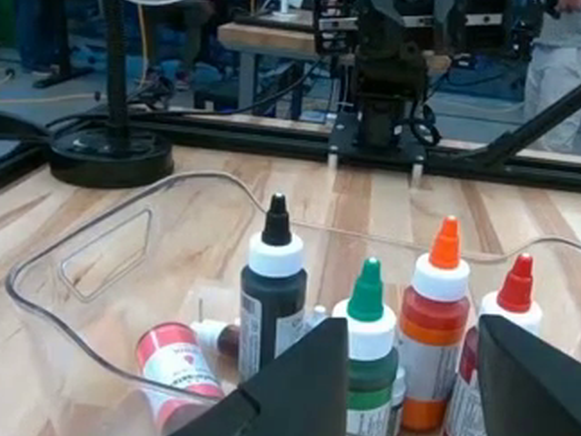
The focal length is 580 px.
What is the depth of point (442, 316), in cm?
30.1
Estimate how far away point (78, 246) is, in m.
0.48
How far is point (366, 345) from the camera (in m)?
0.24
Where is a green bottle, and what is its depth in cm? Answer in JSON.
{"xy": [373, 361], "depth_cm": 24.7}
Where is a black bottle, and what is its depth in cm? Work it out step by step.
Pixel: (275, 277)
Endpoints: (242, 287), (305, 289)
Size in the image = √((305 − 242)² + (289 − 287)²) = 63 px
Real size ≈ 3.2 cm
Depth = focal length × real size ÷ size in the image = 580 × 3.2 ÷ 63 = 29.5 cm
